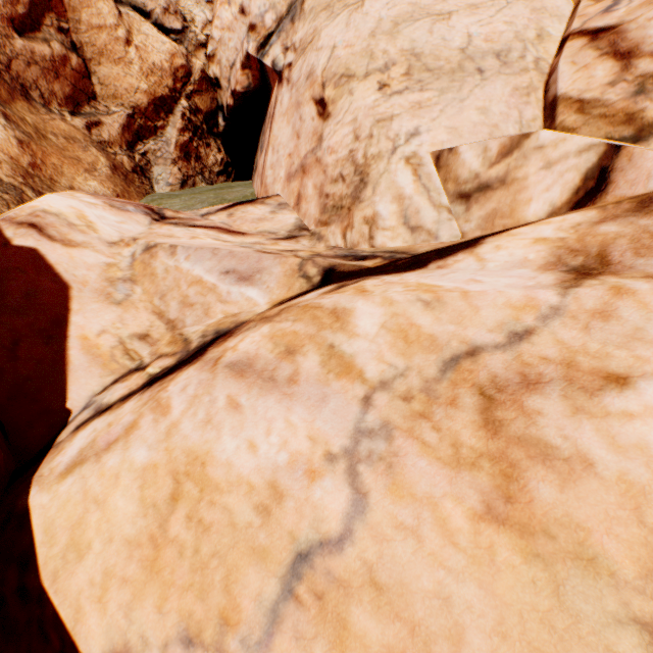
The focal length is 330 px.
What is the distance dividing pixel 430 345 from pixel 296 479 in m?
1.64

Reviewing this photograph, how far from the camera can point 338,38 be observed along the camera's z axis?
27.1 ft

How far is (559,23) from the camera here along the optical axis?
25.1 feet

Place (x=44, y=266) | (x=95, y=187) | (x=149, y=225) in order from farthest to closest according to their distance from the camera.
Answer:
(x=95, y=187) → (x=149, y=225) → (x=44, y=266)

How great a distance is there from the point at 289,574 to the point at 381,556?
25.6 inches

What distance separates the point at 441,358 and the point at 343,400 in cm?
95

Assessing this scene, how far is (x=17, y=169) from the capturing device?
9.05 meters

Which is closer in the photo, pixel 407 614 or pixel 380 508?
pixel 407 614

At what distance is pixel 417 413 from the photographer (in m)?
2.73

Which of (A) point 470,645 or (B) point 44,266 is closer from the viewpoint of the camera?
(A) point 470,645

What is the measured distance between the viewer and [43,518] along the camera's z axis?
2.99 meters

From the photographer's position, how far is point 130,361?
5051mm

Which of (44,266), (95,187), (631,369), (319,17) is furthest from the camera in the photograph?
(95,187)

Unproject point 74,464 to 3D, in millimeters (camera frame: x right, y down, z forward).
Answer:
(-2522, 1386, 3273)

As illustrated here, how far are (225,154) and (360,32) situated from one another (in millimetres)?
11669

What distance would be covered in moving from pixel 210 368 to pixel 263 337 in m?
0.69

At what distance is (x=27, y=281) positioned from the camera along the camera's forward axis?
5.54 m

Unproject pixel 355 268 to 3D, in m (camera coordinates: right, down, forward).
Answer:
(0.46, -0.91, 5.16)

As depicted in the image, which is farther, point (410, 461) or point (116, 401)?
point (116, 401)

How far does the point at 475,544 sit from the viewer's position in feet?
6.93

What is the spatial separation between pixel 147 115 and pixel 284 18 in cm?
678

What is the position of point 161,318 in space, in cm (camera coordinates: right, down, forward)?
(-293, -14, 580)

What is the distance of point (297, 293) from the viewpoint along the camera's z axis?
17.0 feet
